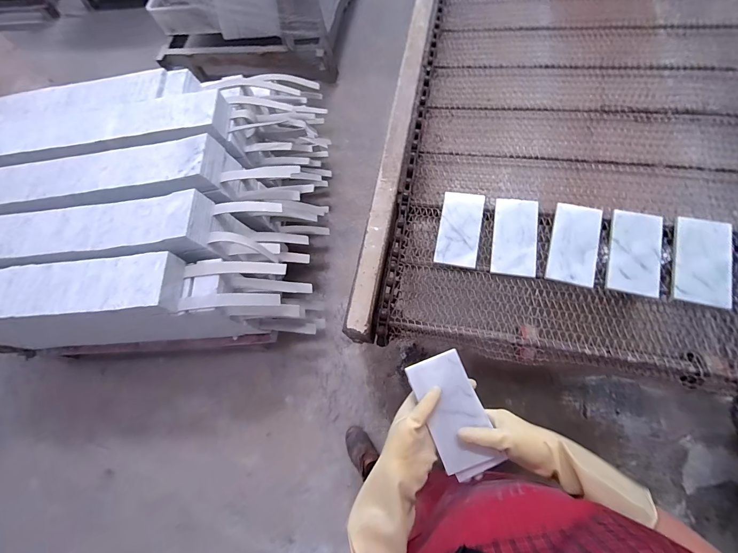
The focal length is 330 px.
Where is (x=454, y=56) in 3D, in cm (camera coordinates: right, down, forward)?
(21.6, -55.6, 83.0)

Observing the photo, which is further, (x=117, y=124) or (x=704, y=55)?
(x=117, y=124)

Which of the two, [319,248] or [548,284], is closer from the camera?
[548,284]

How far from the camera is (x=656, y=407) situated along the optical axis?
3.902ft

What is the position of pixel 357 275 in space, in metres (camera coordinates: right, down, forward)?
(-0.023, -0.003, 0.649)

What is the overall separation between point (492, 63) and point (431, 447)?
2.829 ft

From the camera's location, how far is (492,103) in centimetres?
76.2

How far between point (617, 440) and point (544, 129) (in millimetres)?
1125

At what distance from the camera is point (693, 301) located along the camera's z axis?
54.0 cm

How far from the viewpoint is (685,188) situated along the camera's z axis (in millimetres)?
642

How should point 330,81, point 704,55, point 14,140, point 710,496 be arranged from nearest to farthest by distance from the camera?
1. point 704,55
2. point 710,496
3. point 14,140
4. point 330,81

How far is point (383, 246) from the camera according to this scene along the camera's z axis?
66.3 centimetres

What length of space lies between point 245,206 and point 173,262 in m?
0.270

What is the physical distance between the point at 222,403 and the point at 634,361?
142.1 cm

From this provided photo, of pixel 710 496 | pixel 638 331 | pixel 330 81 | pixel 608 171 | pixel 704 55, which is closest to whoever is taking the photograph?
pixel 638 331

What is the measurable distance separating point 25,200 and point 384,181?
1.207 m

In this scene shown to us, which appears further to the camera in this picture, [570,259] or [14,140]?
[14,140]

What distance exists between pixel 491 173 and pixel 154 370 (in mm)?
1577

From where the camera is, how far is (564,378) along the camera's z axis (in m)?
1.236

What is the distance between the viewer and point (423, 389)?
465 mm

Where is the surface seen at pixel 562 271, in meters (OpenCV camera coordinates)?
(0.352, -0.008, 0.599)

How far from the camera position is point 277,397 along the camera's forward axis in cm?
134.1

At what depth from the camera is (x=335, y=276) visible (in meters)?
1.571
